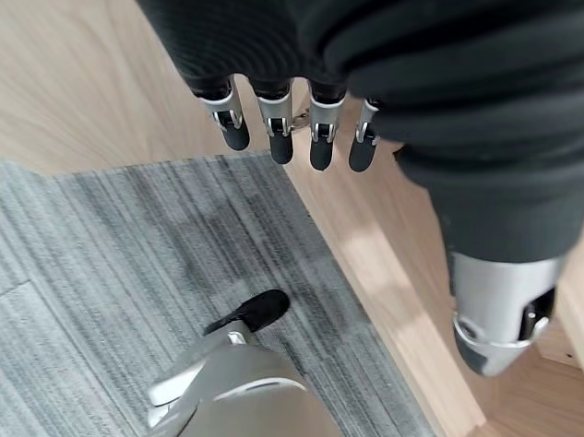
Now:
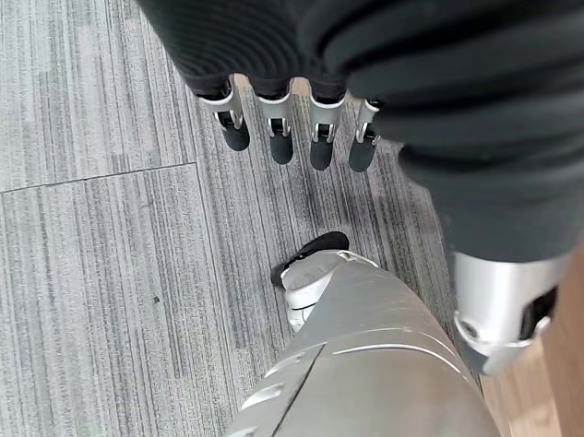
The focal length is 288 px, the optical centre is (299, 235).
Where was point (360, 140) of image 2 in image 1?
on the gripper
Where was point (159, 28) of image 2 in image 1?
on the gripper
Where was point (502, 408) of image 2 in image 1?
[423, 397]
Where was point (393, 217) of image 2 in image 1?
[280, 255]
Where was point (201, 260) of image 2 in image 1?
[84, 383]
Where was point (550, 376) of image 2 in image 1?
[453, 354]
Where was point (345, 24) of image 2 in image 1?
on the gripper
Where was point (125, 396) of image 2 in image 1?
out of view
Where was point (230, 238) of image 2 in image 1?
[109, 346]
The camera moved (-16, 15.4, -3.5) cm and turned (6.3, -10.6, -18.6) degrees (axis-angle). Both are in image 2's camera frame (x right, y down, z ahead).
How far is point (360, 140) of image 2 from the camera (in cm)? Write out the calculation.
Same point in image 1: it moves with the camera, so can't triangulate
Depth ≈ 16.0 cm
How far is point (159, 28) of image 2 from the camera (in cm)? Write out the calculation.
Same point in image 1: it moves with the camera, so can't triangulate
Depth ≈ 6.5 cm
